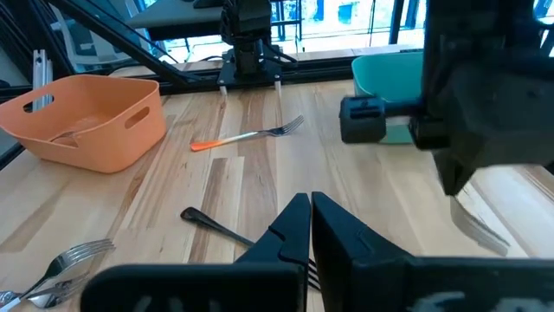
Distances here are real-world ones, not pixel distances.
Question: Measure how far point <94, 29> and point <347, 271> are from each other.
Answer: 60.1 centimeters

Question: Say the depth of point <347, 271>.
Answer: 6.1 centimeters

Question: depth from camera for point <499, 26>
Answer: 16.2 centimeters

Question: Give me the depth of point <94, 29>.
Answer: 48.8 centimeters

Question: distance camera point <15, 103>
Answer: 39.8 centimeters

